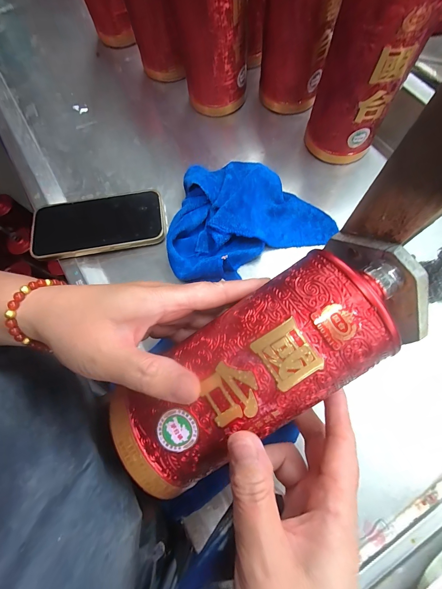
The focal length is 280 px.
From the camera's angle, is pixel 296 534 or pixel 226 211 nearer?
pixel 296 534

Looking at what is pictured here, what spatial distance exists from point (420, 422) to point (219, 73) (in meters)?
0.47

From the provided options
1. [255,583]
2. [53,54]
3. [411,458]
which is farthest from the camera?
[53,54]

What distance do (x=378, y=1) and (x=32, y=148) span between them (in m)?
0.44

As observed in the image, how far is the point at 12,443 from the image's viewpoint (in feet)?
0.56

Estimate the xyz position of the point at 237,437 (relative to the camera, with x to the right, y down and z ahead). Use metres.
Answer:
(0.008, 0.070, 0.136)

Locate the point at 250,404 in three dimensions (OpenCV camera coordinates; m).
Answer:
(0.017, 0.061, 0.153)

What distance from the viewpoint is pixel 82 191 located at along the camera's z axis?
0.37 meters

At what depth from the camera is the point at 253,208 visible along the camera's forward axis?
1.065 ft

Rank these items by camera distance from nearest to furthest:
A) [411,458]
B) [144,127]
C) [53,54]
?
[411,458], [144,127], [53,54]

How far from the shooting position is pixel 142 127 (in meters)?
0.41

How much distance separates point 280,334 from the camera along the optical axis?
0.15 m

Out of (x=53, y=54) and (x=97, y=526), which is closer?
(x=97, y=526)

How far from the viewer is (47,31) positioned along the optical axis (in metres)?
0.49

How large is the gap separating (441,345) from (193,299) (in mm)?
288

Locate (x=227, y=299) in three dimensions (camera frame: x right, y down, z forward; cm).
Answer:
(0.5, 0.4, 19.3)

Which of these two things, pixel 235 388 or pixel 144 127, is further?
pixel 144 127

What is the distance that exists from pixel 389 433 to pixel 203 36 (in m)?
0.49

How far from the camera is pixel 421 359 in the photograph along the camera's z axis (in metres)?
0.30

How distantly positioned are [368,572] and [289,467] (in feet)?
0.45

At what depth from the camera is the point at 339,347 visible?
149mm

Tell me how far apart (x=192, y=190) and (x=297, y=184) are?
0.15 m

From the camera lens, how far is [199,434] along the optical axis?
156 mm
